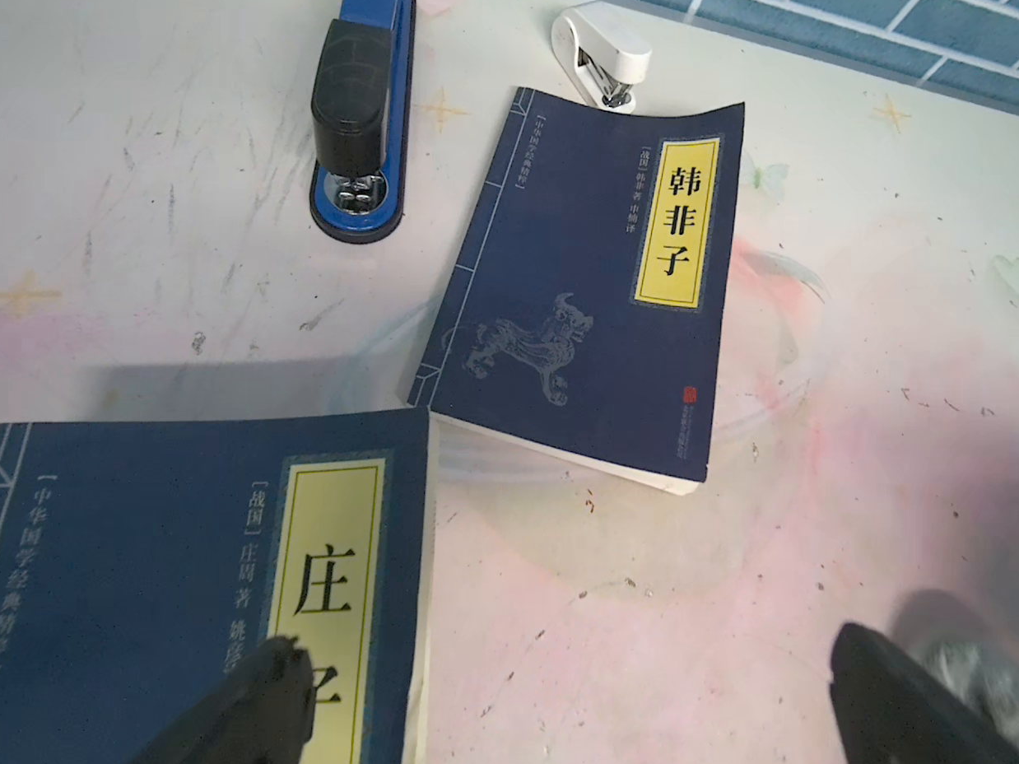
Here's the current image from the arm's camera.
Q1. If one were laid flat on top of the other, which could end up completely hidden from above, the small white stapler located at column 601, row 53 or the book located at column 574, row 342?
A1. the small white stapler

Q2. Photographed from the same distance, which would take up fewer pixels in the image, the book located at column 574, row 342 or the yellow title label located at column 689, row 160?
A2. the yellow title label

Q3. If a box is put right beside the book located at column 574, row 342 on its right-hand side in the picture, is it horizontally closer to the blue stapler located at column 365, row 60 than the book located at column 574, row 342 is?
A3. no

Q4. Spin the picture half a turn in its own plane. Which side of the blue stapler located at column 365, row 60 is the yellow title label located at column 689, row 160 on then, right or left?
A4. left

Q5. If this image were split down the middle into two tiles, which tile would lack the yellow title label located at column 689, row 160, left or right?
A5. left

